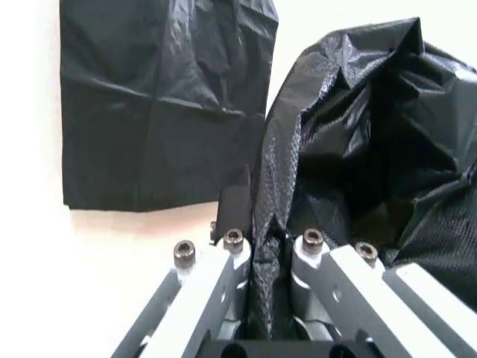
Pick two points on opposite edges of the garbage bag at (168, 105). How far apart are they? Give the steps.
Real size: about 29.7 cm
Opposite edges: (62, 105), (265, 105)
Size in the image = 265 - 62 = 203 px
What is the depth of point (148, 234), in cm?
40.8
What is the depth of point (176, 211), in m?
0.424
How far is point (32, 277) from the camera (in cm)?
33.2
